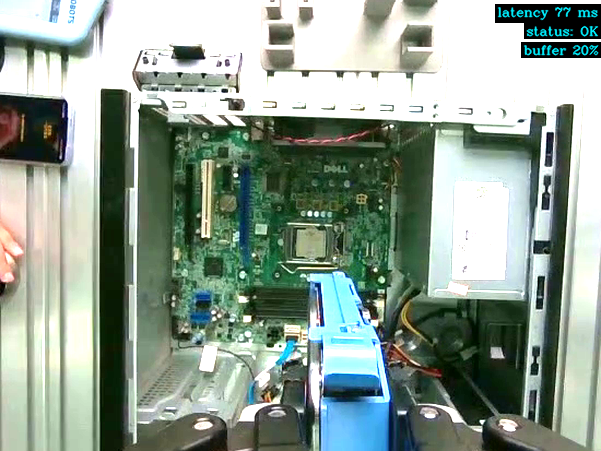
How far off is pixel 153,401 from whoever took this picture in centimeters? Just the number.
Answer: 39.2
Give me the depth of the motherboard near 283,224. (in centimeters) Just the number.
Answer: 48.5
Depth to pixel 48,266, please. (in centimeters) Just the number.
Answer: 51.8
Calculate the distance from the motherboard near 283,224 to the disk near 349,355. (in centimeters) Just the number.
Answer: 35.5
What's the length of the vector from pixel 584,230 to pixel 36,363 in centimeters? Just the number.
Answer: 67.0
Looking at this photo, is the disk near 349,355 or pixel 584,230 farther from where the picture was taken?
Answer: pixel 584,230
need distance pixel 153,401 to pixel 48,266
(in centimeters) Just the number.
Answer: 23.5
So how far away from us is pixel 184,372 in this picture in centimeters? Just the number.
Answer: 45.8
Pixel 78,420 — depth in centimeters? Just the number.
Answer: 53.2
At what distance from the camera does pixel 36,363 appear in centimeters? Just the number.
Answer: 52.8
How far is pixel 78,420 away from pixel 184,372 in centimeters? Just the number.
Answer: 18.4
